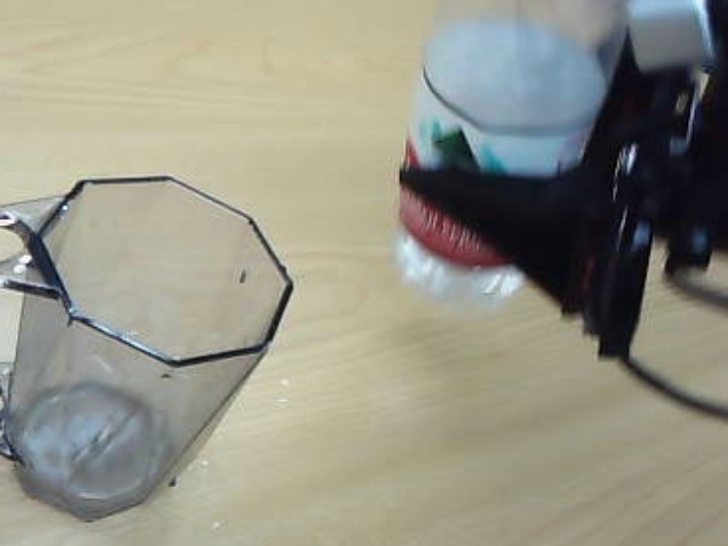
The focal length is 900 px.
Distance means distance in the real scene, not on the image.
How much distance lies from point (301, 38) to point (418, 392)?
0.315 metres

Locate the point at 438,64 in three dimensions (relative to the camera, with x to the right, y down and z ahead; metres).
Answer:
(0.028, -0.079, 0.342)

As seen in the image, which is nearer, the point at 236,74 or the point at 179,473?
the point at 179,473

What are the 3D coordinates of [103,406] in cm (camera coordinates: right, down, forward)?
(-7.9, 4.1, 26.8)

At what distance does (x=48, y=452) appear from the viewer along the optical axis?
29.0 cm

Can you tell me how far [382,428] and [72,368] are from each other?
183mm

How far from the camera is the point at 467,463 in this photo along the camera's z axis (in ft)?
1.368

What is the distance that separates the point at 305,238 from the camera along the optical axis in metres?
0.482

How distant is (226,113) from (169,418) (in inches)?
11.56

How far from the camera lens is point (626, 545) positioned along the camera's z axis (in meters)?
0.425

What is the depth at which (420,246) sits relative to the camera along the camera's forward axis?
0.403 metres

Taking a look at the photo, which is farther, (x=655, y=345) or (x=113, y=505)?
(x=655, y=345)

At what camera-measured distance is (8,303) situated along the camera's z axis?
1.200 feet

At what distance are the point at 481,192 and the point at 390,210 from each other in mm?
185

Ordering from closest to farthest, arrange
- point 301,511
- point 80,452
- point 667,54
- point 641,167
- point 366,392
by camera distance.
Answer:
point 80,452, point 667,54, point 641,167, point 301,511, point 366,392

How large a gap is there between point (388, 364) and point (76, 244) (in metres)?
0.198

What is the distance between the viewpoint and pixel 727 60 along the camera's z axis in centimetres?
31.1

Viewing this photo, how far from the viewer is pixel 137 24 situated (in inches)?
22.02

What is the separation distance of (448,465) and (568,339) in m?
0.144

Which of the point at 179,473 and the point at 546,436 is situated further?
the point at 546,436

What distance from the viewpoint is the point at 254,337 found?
288 mm

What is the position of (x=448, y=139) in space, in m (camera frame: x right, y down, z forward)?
(0.032, -0.052, 0.351)

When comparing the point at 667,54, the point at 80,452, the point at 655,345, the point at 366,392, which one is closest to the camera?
the point at 80,452
